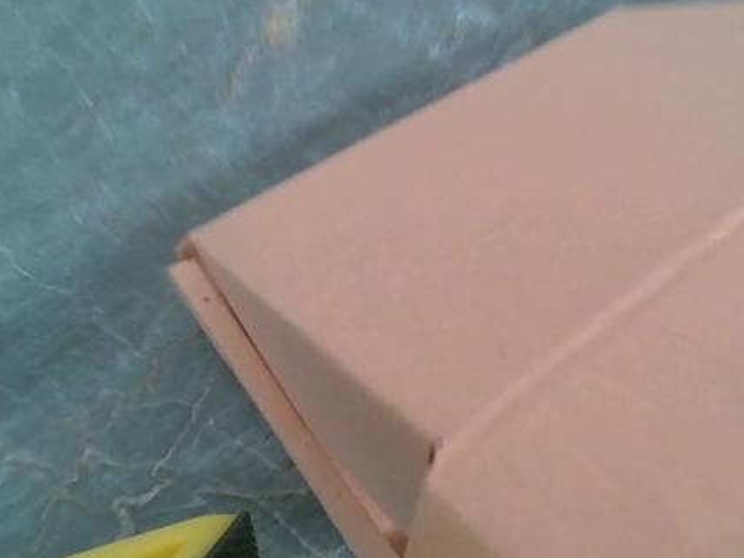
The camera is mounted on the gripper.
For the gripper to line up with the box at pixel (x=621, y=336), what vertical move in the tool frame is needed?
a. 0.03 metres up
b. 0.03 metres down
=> a
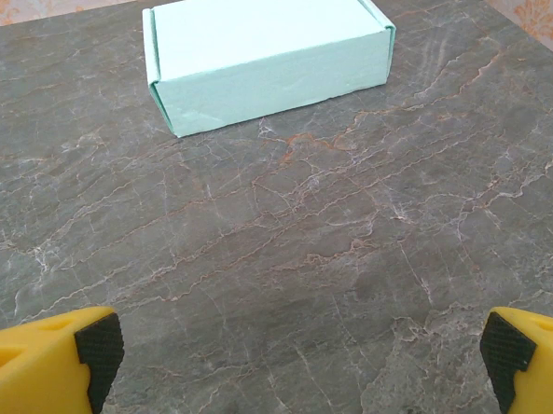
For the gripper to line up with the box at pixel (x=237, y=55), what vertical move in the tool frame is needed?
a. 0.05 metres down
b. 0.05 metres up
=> b
